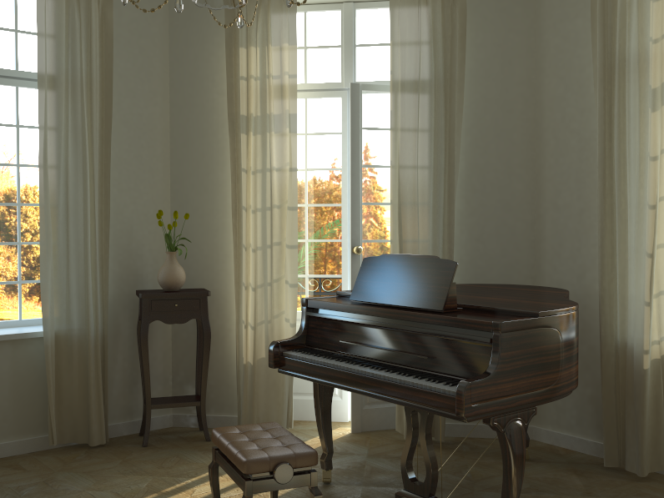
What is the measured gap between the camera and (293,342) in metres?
4.45

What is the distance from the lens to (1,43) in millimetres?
5289

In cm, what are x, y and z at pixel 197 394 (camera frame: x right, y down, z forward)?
(-104, 113, 568)

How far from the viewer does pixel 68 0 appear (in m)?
5.11

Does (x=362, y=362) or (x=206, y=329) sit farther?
(x=206, y=329)

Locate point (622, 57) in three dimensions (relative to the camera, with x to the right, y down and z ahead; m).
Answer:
(1.86, -1.23, 4.84)

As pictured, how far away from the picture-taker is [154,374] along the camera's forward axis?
5779 mm

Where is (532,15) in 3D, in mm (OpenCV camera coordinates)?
(1474, -1720, 5522)

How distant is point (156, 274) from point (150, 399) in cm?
99

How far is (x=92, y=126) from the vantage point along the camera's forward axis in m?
5.22

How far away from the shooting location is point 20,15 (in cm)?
537

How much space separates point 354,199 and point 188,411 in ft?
7.03

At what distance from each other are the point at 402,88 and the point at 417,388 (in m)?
2.62

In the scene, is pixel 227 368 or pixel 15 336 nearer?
pixel 15 336

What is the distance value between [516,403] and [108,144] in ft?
11.2

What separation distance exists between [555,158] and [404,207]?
3.72 ft

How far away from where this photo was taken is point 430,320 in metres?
3.73

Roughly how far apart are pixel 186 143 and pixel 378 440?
273 cm

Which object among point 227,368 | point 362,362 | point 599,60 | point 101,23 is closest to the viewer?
point 362,362

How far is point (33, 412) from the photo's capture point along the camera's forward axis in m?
5.18

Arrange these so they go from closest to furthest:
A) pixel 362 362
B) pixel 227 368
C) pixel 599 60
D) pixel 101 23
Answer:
pixel 362 362, pixel 599 60, pixel 101 23, pixel 227 368

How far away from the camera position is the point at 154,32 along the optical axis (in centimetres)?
572

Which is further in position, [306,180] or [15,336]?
[306,180]
